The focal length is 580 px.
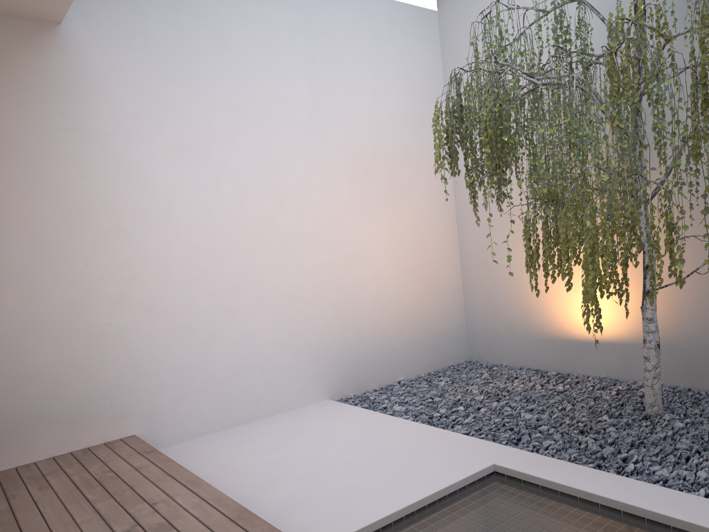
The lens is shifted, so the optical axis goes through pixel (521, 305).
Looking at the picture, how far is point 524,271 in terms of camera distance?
16.3 feet

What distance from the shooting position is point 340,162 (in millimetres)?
4614

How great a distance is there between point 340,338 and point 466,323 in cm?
132

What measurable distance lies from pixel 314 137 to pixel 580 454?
10.3 ft

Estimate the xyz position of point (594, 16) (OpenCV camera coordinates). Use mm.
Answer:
(501, -2053, 4136)

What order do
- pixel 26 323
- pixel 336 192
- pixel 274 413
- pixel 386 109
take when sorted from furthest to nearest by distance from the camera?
pixel 386 109, pixel 336 192, pixel 274 413, pixel 26 323

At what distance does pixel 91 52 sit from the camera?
11.3 ft

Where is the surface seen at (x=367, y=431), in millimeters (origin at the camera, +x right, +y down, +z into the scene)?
(-944, 803, 3696)

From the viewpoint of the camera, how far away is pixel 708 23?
7.76ft

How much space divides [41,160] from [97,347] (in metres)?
1.11

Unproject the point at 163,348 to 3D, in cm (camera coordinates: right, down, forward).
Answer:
(-229, 28, 376)

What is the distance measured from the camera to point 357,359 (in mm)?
4777

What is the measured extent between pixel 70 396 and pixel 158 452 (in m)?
0.71

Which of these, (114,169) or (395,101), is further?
(395,101)

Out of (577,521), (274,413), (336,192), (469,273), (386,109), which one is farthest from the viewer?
(469,273)

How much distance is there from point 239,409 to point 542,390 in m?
2.16

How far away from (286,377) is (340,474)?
1.57 metres

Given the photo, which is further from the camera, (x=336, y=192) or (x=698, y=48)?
(x=336, y=192)

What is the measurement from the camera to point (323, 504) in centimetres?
270

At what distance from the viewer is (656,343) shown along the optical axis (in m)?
3.53

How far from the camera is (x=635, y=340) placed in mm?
4293

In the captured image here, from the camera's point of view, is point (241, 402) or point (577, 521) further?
point (241, 402)

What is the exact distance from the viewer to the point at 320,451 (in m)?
3.41
